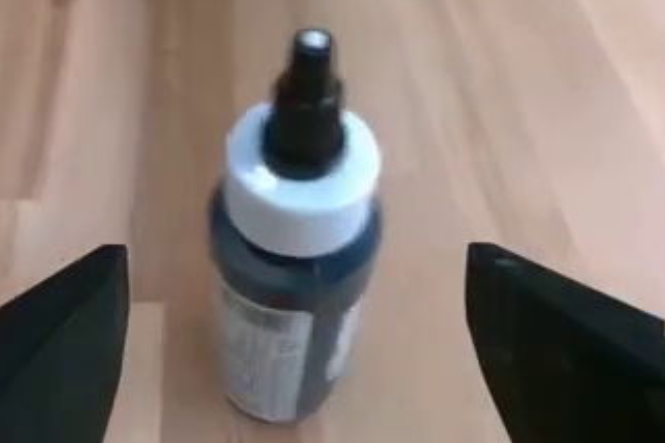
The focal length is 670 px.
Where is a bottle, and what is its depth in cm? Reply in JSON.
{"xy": [297, 212], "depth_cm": 11.3}
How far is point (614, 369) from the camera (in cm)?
7.0
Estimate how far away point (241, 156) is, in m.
0.119
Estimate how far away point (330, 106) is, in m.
0.106
